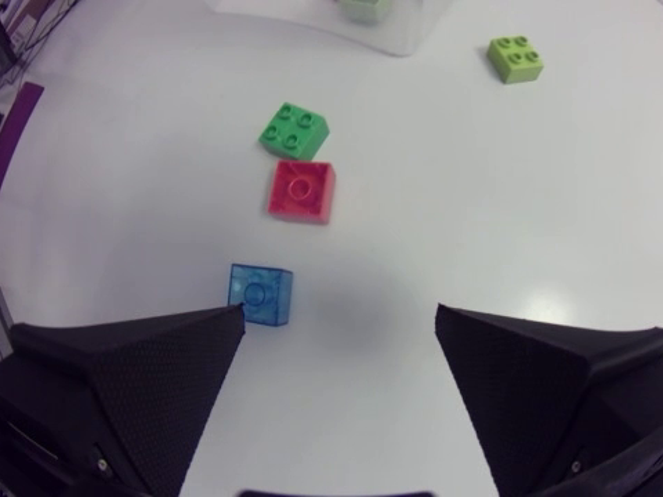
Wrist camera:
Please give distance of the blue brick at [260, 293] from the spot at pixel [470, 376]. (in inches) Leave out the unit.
4.7
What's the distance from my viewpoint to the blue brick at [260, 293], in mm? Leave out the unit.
169
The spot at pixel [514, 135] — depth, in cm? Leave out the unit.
17.4
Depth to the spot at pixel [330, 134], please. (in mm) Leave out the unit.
198
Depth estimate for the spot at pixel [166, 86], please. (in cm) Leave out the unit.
24.0
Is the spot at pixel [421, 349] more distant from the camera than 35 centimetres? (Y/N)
N
